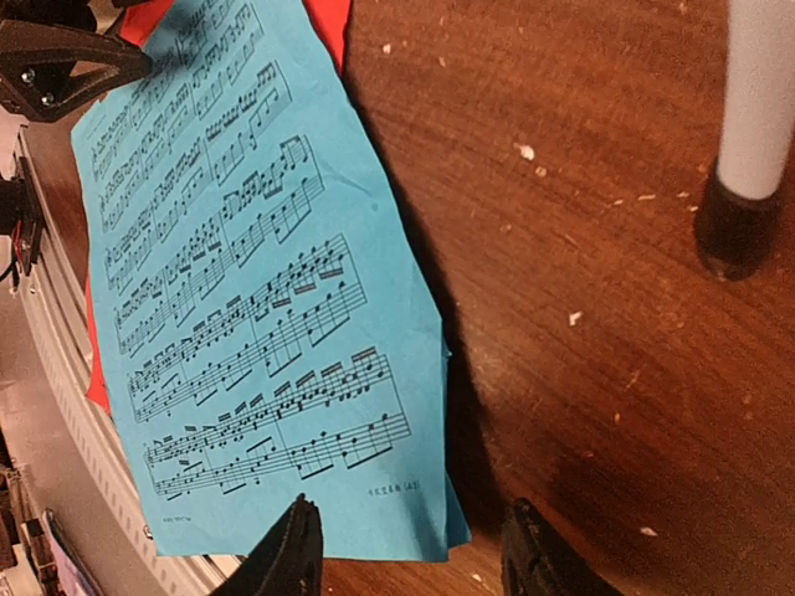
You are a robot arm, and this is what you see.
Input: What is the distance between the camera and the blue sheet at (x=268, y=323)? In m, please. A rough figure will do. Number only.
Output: 0.14
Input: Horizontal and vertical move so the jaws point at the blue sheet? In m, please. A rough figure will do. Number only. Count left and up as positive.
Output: [0.05, 0.02]
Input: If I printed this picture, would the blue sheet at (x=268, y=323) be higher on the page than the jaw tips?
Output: yes
